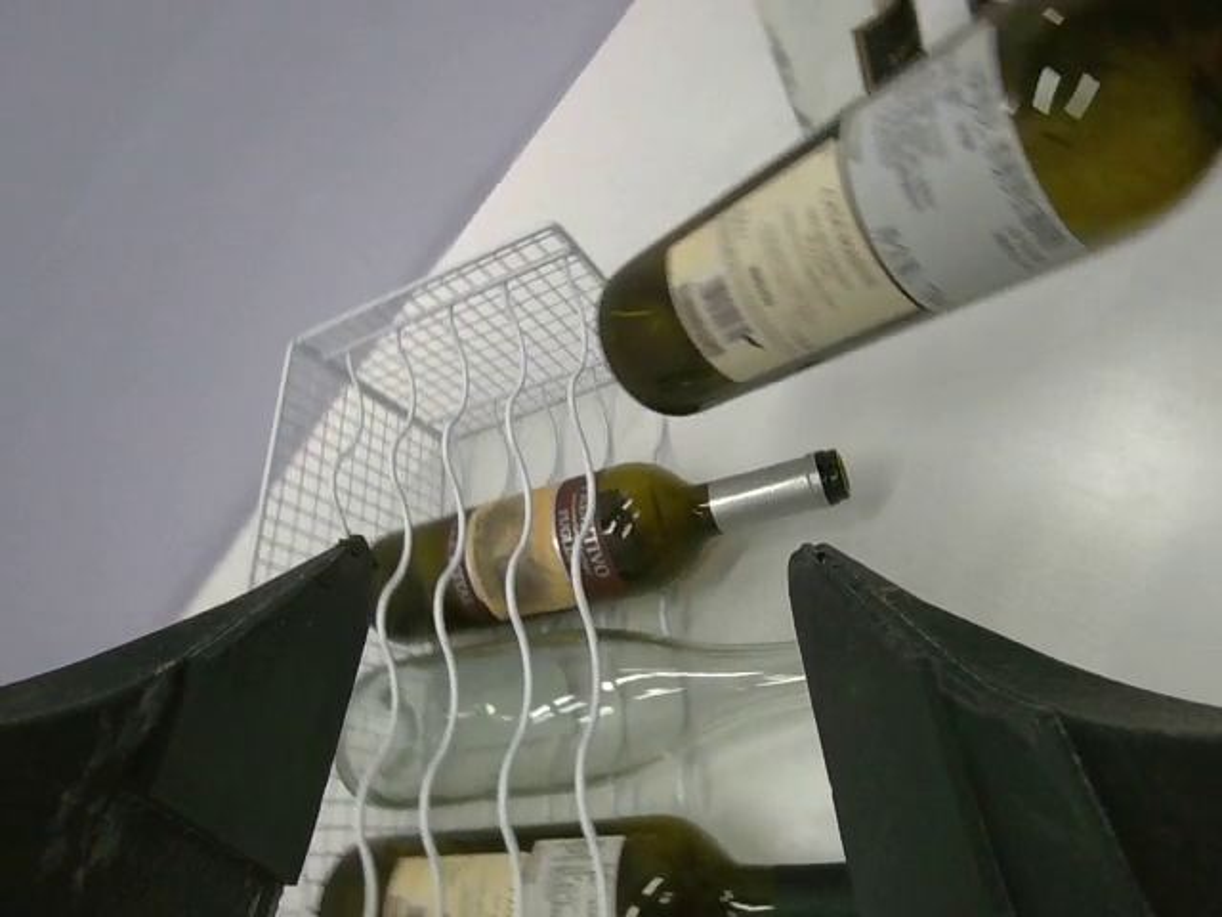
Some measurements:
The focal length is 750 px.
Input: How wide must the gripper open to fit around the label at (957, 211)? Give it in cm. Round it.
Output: About 4 cm.
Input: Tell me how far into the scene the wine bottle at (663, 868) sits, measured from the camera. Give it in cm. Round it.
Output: 31 cm from the camera.
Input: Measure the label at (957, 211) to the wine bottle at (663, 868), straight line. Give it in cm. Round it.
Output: Estimated: 27 cm.
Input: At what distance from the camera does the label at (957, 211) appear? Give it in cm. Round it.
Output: Depth: 20 cm.
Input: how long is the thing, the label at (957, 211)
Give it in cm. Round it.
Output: Roughly 7 cm.
